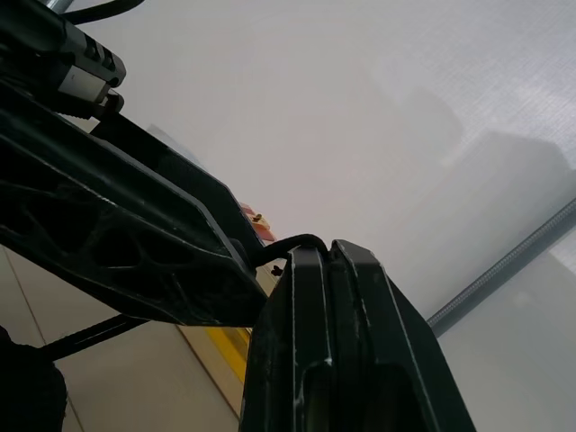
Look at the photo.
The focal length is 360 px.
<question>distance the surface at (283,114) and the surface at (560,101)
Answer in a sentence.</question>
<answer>The surface at (283,114) and the surface at (560,101) are 45.9 centimetres apart.</answer>
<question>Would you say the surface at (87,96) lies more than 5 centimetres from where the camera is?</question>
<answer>Yes.</answer>
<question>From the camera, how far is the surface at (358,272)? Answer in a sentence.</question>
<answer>Measured from the camera, the surface at (358,272) is 7.1 centimetres away.</answer>
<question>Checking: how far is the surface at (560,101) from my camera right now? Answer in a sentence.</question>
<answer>The surface at (560,101) is at a depth of 58.1 centimetres.</answer>
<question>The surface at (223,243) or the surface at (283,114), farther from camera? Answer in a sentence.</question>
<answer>Seen from the camera, of the surface at (223,243) and the surface at (283,114) the further one is the surface at (283,114).</answer>
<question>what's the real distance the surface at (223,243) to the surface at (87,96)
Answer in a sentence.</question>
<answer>The distance from the surface at (223,243) to the surface at (87,96) is 6.8 centimetres.</answer>
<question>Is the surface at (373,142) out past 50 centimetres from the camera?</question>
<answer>Yes.</answer>
